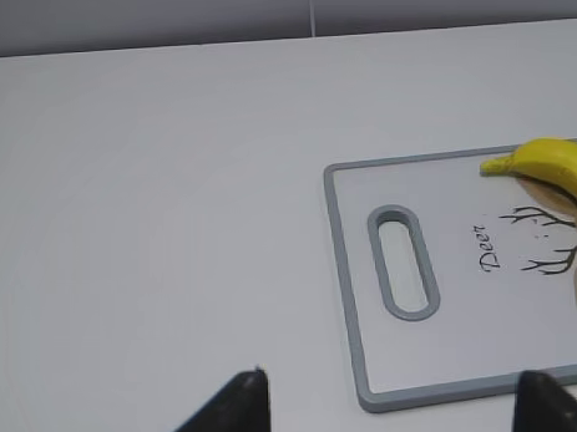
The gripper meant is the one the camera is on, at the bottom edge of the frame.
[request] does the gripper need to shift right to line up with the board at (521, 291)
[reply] Yes.
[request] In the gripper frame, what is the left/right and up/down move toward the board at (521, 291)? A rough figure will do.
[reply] 95 millimetres right, 99 millimetres down.
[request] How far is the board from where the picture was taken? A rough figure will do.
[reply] 425 millimetres.
